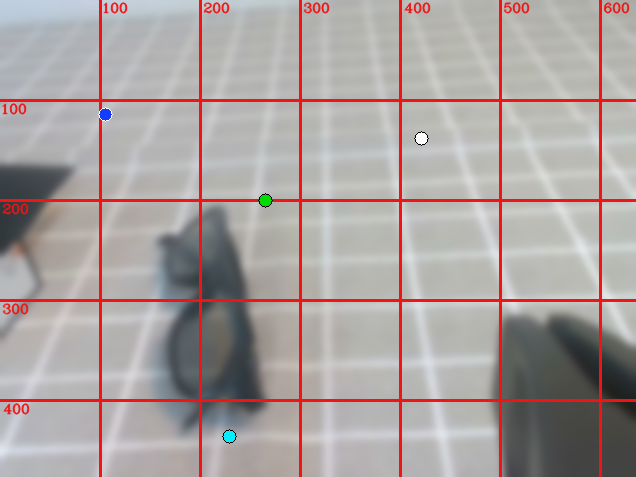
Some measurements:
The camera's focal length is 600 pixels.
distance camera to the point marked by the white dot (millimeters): 467
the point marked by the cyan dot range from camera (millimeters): 267
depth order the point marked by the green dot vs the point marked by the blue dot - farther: point marked by the blue dot
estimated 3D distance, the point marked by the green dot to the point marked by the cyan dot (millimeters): 187
